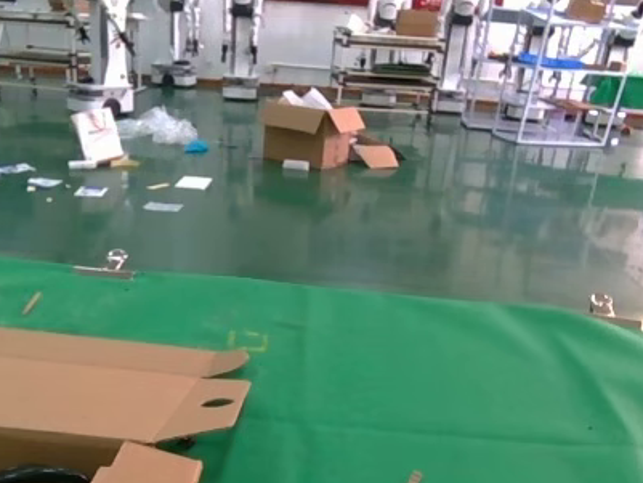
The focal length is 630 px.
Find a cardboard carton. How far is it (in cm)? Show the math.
Location: (308, 135)
Edges: (265, 132), (349, 139)
Apparent span = √((349 - 265)² + (139 - 132)²) = 84 px
Real span ≈ 56.0 cm
Distance from the camera = focal length × real span / apparent span = 630 × 56.0 / 84 = 420.0 cm
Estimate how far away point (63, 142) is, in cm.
429.5
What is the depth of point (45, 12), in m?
5.33
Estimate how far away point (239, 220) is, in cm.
321.3
